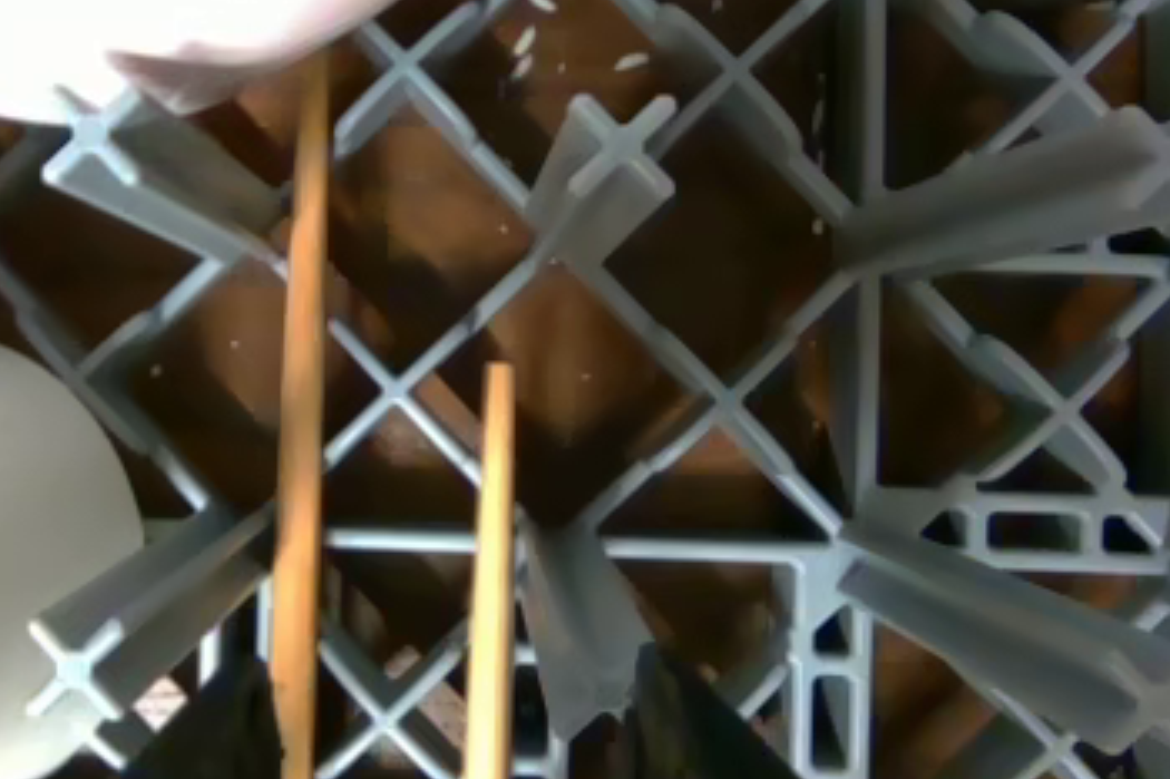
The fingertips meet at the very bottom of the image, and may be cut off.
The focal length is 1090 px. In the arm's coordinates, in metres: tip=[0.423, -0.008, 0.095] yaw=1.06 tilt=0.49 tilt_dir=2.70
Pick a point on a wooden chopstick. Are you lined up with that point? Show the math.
Wooden chopstick: at (295, 570)
Going straight down, the gripper lands at: (451, 583)
Error right in the picture ≈ -0.025 m
Error up in the picture ≈ 0.004 m
Picture right, in the arm's axes = (cos(yaw), sin(yaw)) = (cos(1.06), sin(1.06)) = (0.489, 0.872)
Picture up, in the arm's axes = (-sin(yaw), cos(yaw)) = (-0.872, 0.489)
Move = error right · picture right + error up · picture up = -0.025 · (0.489, 0.872) + 0.004 · (-0.872, 0.489) = (-0.016, -0.020) m
Goal = tip + move = (0.423, -0.008) + (-0.016, -0.020) = (0.407, -0.028) m
Distance to move = √((-0.016)² + (-0.020)²) = 0.026 m
Lined up (within 0.02 m)? 0.026 ≥ 0.02, so no
